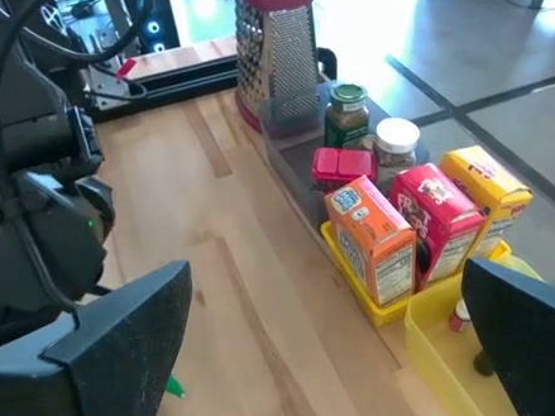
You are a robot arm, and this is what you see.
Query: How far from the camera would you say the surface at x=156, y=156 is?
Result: roughly 59.3 cm
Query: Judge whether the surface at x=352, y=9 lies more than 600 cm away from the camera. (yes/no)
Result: no
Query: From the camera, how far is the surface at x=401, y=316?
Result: roughly 38.9 cm
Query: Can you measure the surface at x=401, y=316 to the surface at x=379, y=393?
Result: roughly 7.4 cm
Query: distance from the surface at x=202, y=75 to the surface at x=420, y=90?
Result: roughly 176.8 cm
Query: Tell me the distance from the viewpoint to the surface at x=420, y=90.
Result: roughly 217.9 cm
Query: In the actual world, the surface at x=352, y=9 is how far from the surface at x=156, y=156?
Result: roughly 279.7 cm
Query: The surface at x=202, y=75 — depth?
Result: roughly 71.2 cm
